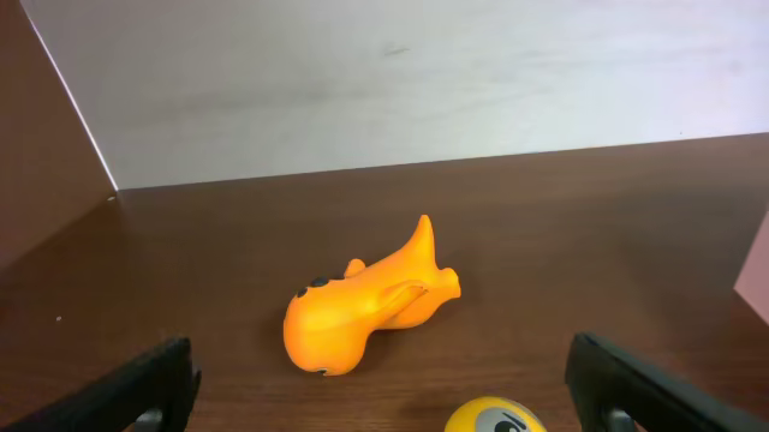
Please state the horizontal and vertical adjustment that aligns the gripper's axis with the yellow ball at pixel column 489, row 414. Give it in centimetres. Count left and down as positive.
[-5.2, 10.2]
Under 30 cm from my fingertips to the orange whale-like toy at pixel column 388, row 294? Answer yes or no.
Yes.
3 cm forward along the gripper axis — would that still leave it short of the yellow ball at pixel column 489, row 414? Answer yes or no.
Yes.
